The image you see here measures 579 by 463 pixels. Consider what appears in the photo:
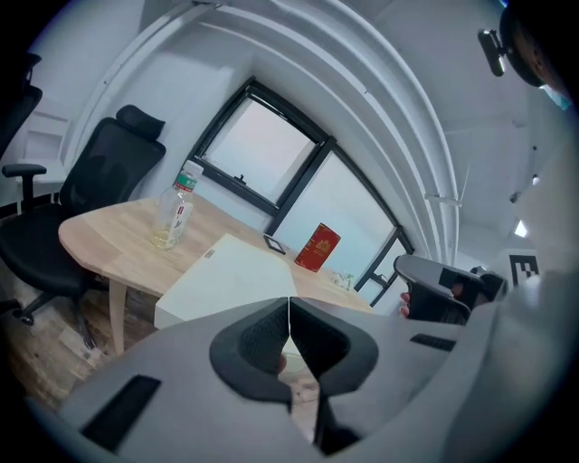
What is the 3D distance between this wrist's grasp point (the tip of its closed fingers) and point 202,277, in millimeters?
174

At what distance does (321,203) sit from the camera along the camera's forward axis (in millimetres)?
1335

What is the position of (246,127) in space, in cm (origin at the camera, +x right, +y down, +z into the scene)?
(-34.9, -86.7, 95.5)

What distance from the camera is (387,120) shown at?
752mm

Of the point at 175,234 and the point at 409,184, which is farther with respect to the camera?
the point at 409,184

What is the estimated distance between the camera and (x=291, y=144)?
1094 millimetres

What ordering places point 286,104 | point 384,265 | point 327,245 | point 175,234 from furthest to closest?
point 384,265, point 286,104, point 327,245, point 175,234

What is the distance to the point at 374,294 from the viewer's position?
2.142 meters

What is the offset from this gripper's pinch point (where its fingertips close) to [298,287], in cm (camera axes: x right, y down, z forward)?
(3.3, 16.6, 39.6)

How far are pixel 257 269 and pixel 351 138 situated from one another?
124.1 centimetres

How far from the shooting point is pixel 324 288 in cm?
64.1

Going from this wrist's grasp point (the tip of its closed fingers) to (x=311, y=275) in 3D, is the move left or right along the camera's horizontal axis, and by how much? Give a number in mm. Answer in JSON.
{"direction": "right", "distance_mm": 120}

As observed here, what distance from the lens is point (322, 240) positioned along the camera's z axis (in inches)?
29.63

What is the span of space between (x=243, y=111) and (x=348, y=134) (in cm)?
89.6

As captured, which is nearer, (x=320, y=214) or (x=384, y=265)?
(x=320, y=214)

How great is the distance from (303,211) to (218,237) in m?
0.960

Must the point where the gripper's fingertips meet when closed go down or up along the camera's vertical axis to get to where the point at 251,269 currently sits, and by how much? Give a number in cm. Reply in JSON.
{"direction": "down", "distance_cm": 3.8}

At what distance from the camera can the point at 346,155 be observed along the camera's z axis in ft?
3.947

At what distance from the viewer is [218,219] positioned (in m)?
0.618

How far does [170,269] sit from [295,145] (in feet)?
4.135

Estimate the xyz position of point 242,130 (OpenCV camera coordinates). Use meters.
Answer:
(-0.378, -0.834, 0.958)

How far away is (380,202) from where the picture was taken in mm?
1483

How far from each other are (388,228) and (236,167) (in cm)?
205.4

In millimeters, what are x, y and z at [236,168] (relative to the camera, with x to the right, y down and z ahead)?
(-433, -520, 1048)

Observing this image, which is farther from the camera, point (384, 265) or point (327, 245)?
point (384, 265)

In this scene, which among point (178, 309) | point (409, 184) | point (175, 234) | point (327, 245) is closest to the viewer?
point (178, 309)

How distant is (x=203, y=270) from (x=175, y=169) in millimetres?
1027
